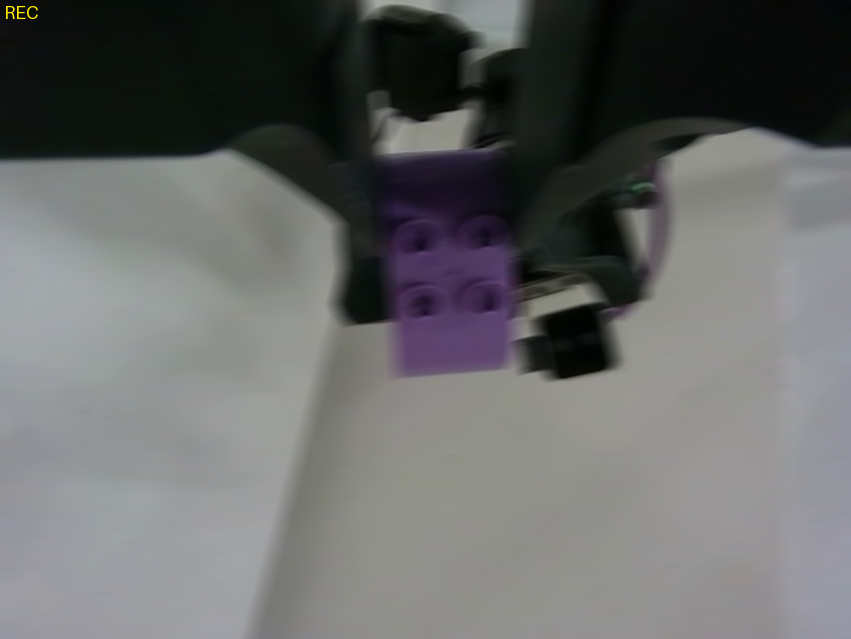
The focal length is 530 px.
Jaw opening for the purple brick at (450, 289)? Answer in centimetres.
3.0
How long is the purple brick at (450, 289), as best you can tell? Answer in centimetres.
5.6
